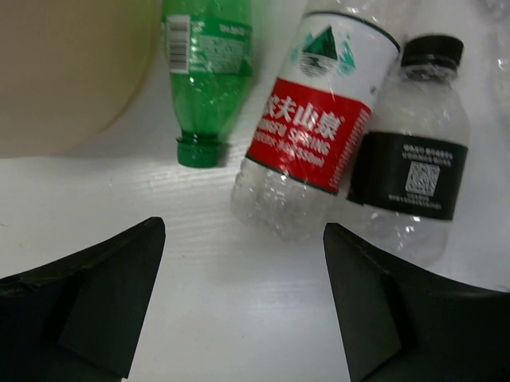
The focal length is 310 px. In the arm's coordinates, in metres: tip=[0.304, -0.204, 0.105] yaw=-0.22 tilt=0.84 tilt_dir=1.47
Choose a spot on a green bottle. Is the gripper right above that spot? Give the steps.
Green bottle: pixel (208, 32)
Spot straight below the gripper: (254, 218)
Offset right in the image ≈ -0.025 m
Offset up in the image ≈ 0.107 m
Image right, in the arm's axes = (cos(yaw), sin(yaw)) = (cos(-0.22), sin(-0.22)) = (0.976, -0.218)
Image up, in the arm's axes = (-sin(yaw), cos(yaw)) = (0.218, 0.976)
Move = offset right × image right + offset up × image up = -0.025 × (0.976, -0.218) + 0.107 × (0.218, 0.976) = (-0.001, 0.110) m
Goal = tip + move = (0.304, -0.204) + (-0.001, 0.110) = (0.303, -0.094) m
Length of the move = √((-0.001)² + 0.110²) = 0.110 m
Lined up (within 0.02 m)? 0.110 ≥ 0.02, so no
